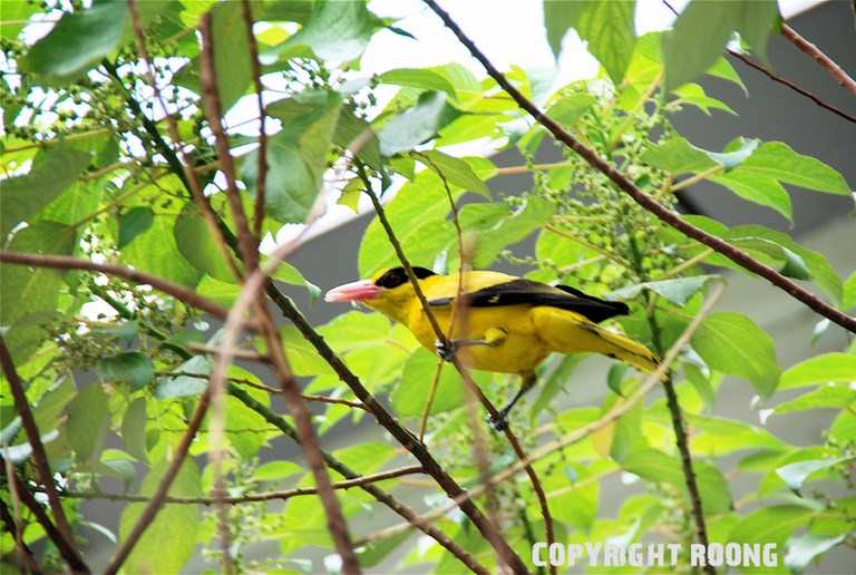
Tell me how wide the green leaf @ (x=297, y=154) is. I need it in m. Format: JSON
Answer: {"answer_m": 0.05}
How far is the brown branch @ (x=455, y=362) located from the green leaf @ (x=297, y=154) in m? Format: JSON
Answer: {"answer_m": 0.20}
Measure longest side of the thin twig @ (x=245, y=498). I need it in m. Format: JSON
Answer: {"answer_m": 0.28}
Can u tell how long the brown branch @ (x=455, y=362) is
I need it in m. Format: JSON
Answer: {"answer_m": 0.34}
